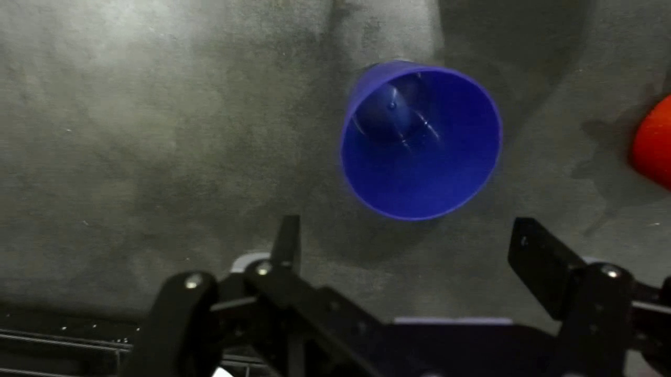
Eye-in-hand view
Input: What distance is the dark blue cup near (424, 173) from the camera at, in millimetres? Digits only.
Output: 242
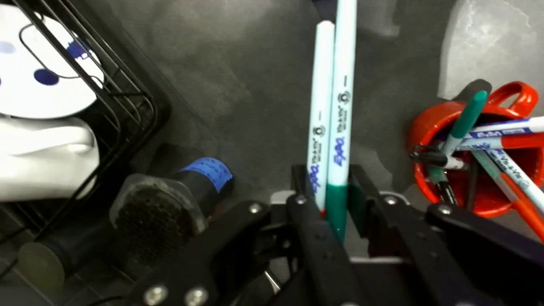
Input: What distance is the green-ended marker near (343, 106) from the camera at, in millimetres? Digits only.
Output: 154
